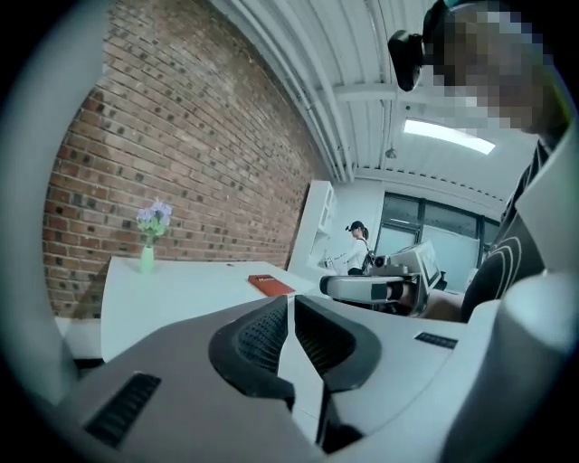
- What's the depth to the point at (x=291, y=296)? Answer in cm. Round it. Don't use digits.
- seventy-seven centimetres
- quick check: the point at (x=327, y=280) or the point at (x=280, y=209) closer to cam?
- the point at (x=327, y=280)
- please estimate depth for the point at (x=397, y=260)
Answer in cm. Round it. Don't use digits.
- eighteen centimetres
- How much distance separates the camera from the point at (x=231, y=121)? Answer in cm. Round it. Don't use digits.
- eighty-one centimetres
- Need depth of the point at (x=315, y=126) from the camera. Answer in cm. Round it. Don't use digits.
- one hundred sixty-six centimetres
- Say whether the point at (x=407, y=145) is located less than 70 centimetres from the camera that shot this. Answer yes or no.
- no
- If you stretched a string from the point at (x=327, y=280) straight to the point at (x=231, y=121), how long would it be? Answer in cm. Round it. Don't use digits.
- one hundred nineteen centimetres
